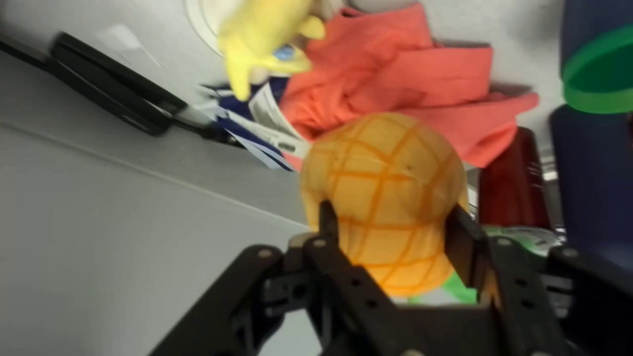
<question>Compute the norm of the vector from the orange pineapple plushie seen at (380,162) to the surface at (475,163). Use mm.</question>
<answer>338</answer>
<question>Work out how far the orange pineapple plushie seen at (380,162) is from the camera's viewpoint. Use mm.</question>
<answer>157</answer>
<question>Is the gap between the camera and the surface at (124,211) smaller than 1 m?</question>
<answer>yes</answer>
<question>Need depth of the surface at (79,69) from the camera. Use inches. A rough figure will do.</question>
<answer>17</answer>
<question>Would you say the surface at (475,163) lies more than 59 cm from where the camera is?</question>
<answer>no</answer>
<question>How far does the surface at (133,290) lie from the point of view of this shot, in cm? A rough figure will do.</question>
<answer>47</answer>
